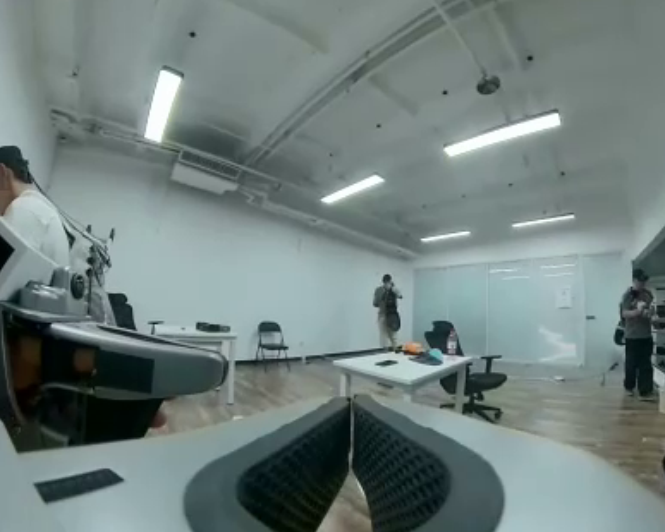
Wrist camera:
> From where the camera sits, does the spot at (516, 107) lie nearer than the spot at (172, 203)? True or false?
true
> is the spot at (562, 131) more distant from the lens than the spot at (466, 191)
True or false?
false
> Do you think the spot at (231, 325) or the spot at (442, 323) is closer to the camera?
spot at (442, 323)
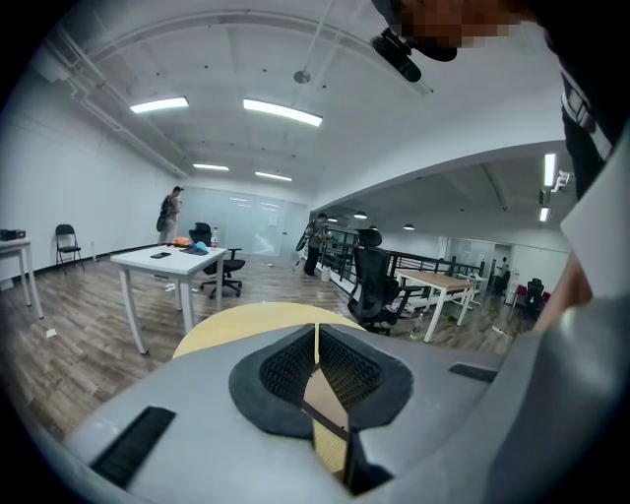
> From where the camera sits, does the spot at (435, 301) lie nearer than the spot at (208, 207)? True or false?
true
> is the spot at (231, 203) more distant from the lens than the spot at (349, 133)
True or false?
true
